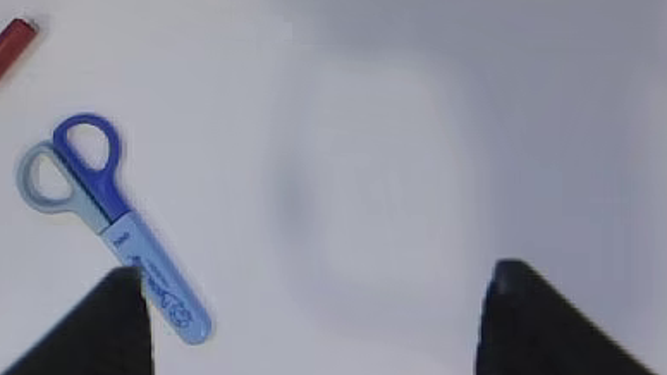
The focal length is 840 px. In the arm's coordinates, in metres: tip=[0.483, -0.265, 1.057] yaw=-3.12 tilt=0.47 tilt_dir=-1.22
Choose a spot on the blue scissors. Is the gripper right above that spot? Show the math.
Blue scissors: pixel (95, 198)
Where the gripper would land: (395, 171)
Offset right in the image ≈ -0.142 m
Offset up in the image ≈ -0.012 m
Image right, in the arm's axes = (cos(yaw), sin(yaw)) = (cos(-3.12), sin(-3.12)) = (-1.000, -0.022)
Image up, in the arm's axes = (-sin(yaw), cos(yaw)) = (0.022, -1.000)
Move = offset right × image right + offset up × image up = -0.142 × (-1.000, -0.022) + (-0.012) × (0.022, -1.000) = (0.142, 0.015) m
Target = tip + move = (0.483, -0.265) + (0.142, 0.015) = (0.625, -0.250) m
Length of the move = √(0.142² + 0.015²) = 0.143 m
Lined up (within 0.02 m)? 0.143 ≥ 0.02, so no
